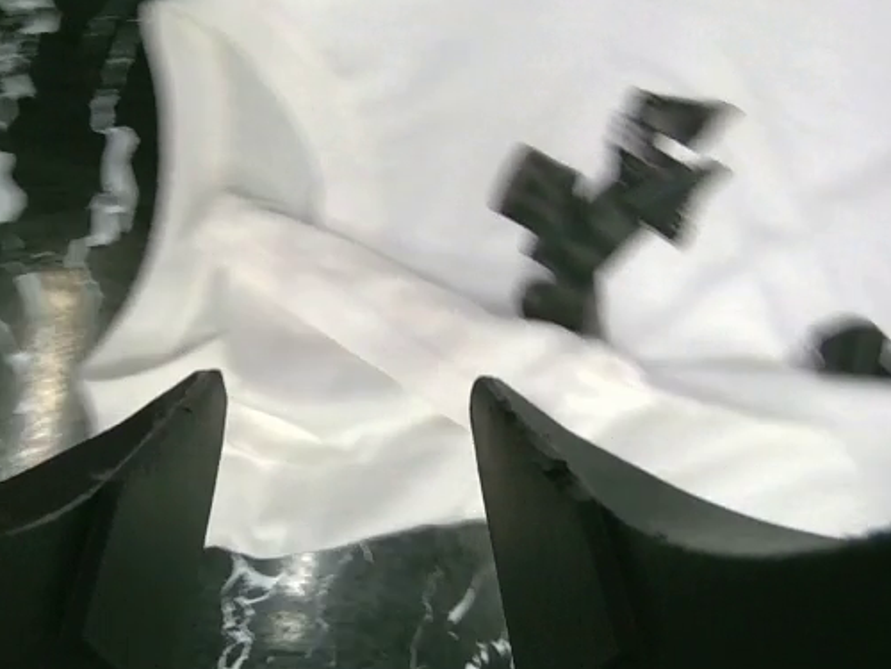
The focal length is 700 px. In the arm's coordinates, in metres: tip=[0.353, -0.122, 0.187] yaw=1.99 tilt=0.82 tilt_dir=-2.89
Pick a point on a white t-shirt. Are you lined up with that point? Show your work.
White t-shirt: at (400, 27)
Going straight down, the gripper lands at: (286, 320)
Gap right in the image ≈ 0.051 m
Gap up in the image ≈ 0.135 m
Image right, in the arm's axes = (cos(yaw), sin(yaw)) = (cos(1.99), sin(1.99)) = (-0.407, 0.913)
Image up, in the arm's axes = (-sin(yaw), cos(yaw)) = (-0.913, -0.407)
Move = gap right · image right + gap up · image up = 0.051 · (-0.407, 0.913) + 0.135 · (-0.913, -0.407) = (-0.144, -0.008) m
Goal = tip + move = (0.353, -0.122) + (-0.144, -0.008) = (0.209, -0.130) m
Distance to move = √((-0.144)² + (-0.008)²) = 0.144 m
Lined up (within 0.02 m)? 0.144 ≥ 0.02, so no
